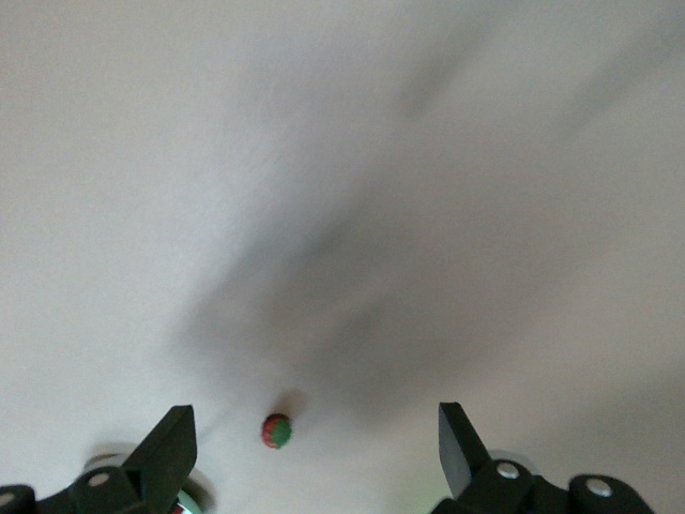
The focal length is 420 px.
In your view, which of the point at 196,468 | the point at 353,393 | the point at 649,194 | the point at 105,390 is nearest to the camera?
the point at 649,194

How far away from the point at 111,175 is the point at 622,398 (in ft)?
1.51

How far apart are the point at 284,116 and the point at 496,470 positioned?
0.745 ft

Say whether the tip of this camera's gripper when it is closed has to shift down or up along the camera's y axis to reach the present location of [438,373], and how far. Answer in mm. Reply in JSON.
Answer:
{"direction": "down", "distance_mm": 45}

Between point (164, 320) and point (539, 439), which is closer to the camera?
point (164, 320)

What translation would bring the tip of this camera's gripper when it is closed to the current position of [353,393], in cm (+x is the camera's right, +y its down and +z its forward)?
(1.9, 7.4, 24.6)

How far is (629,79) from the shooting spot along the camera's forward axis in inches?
8.80

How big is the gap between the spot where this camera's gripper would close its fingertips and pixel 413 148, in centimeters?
17.2

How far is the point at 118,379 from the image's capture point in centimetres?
45.0

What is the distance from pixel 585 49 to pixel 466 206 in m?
0.11

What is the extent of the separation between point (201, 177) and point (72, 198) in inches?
4.41

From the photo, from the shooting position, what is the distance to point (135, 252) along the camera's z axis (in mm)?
340

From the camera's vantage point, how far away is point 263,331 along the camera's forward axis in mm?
376

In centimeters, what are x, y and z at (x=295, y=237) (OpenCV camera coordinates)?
(-3.7, -1.6, 31.4)

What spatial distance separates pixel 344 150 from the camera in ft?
0.89

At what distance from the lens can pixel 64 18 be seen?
24.5 cm

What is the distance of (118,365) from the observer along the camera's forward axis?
1.423ft

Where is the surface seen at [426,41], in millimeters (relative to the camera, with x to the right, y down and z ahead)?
(45, -120, 226)

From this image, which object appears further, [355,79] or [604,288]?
[604,288]

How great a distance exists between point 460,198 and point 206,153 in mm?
176

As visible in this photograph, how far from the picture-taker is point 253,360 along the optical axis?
400 mm

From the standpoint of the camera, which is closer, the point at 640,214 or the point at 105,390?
the point at 640,214

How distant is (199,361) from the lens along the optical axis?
1.350 feet

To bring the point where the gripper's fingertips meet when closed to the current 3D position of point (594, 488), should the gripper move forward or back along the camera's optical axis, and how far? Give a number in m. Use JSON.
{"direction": "back", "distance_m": 0.071}

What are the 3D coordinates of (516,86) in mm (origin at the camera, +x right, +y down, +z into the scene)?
(97, -98, 233)

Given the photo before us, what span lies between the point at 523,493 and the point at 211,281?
29.9cm

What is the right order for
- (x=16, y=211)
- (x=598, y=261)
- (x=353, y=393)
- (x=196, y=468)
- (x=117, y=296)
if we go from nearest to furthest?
(x=598, y=261), (x=16, y=211), (x=117, y=296), (x=353, y=393), (x=196, y=468)
